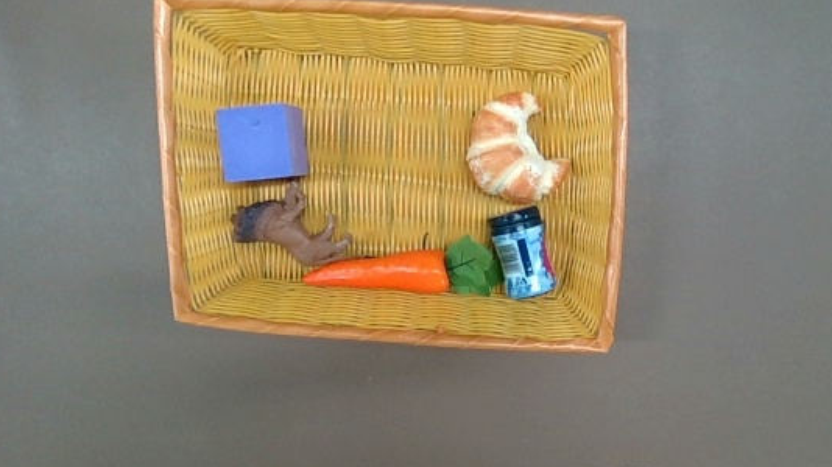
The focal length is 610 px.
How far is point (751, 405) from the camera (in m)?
0.61
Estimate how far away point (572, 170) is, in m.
0.57
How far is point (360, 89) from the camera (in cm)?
56.8
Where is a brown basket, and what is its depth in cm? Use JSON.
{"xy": [390, 80], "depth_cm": 56.7}
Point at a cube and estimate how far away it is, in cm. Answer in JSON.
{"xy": [260, 136], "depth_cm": 51.5}
